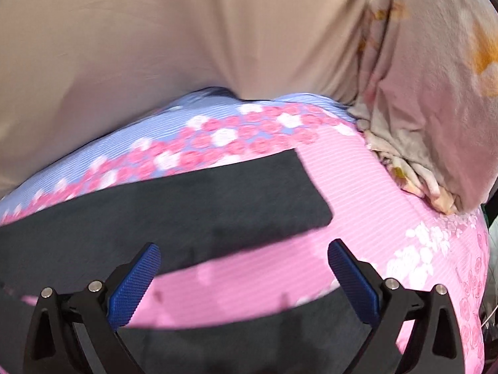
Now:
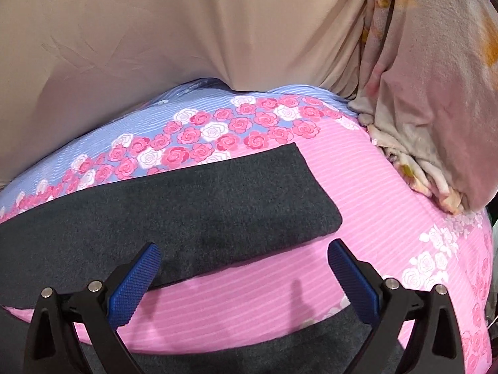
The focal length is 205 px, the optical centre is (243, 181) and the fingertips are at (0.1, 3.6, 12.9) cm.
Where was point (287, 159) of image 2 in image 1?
[288, 162]
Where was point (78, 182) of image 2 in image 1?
[98, 181]
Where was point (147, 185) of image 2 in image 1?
[164, 185]
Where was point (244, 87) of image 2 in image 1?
[250, 96]
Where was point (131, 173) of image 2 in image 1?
[151, 174]
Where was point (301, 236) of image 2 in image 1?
[296, 229]
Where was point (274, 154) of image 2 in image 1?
[277, 158]
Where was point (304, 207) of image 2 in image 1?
[301, 204]
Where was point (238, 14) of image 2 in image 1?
[244, 29]
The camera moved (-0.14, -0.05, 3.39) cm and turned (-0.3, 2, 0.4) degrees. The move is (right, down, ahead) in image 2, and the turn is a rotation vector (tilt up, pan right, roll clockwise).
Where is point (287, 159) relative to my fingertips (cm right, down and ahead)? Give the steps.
Same point in image 1: (288, 162)
Lens distortion: small
Without the rotation = (288, 162) rotated by (0.3, -2, -0.4) degrees = (280, 161)
Disparity in x = 280 − 287 = -7 px, too small to triangulate
Depth ≈ 21.4 cm
Right of the camera ≈ 4.8 cm
Down from the camera ≈ -2.4 cm
From the fingertips = (right, down, depth) − fingertips = (4.8, -2.4, 21.4) − (0.1, 3.6, 12.9) = (4.7, -6.0, 8.5) cm
Between the fingers? no
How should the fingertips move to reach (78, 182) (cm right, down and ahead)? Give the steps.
Same point in image 1: (98, 181)
Lens distortion: too large to triangulate
Depth ≈ 22.4 cm
Right of the camera ≈ -23.8 cm
Down from the camera ≈ 0.1 cm
From the fingertips = (right, down, depth) − fingertips = (-23.8, 0.1, 22.4) − (0.1, 3.6, 12.9) = (-23.9, -3.5, 9.5) cm
Between the fingers? no
